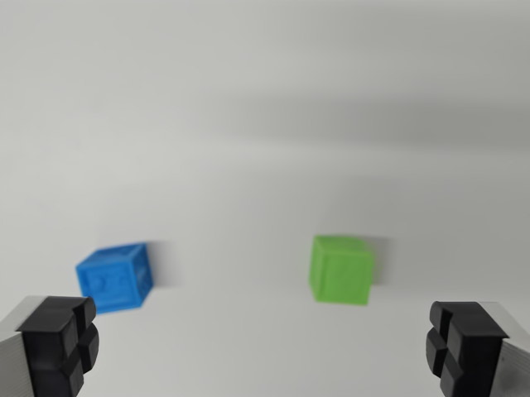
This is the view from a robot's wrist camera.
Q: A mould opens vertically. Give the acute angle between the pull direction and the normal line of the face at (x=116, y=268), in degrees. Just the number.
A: 1
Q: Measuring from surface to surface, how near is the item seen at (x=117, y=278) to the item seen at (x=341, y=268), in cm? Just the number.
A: 17
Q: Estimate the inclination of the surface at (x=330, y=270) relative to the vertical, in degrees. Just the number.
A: 88
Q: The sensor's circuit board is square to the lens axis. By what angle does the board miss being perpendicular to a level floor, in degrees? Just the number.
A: 79
